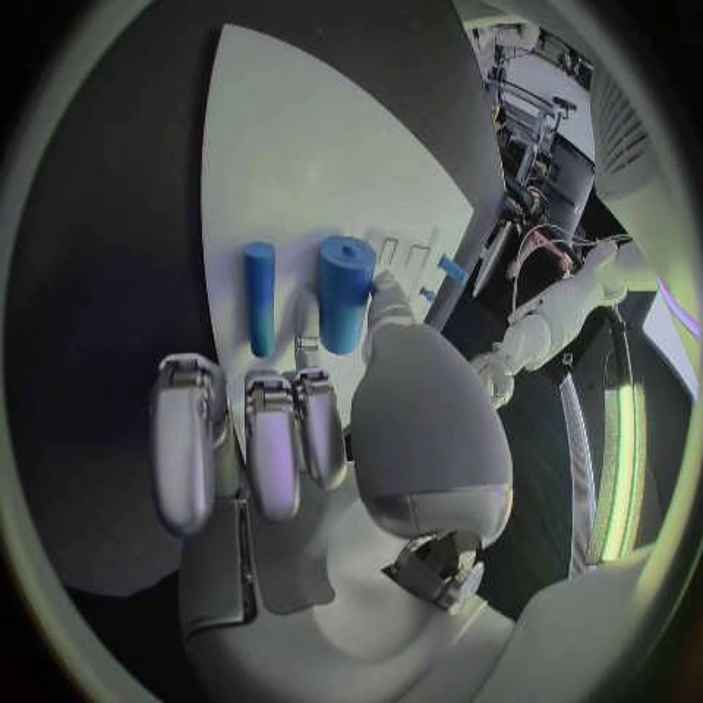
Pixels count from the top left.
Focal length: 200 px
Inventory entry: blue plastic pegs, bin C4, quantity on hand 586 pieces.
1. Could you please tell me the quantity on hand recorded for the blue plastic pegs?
586 pieces
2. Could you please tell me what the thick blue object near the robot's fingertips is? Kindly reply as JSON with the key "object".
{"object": "cylinder"}
3. The thick blue cylinder at (344, 293) — depth? No need to be exact.
About 4 inches from the camera.
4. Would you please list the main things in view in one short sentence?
In view are a robotic hand, a pale board, several blue pieces, a white robot arm and some cluttered equipment in the background.
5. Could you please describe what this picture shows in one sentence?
A grey robotic hand reaches towards blue pieces on a pale board, with another robot arm and assorted equipment visible off to the right.
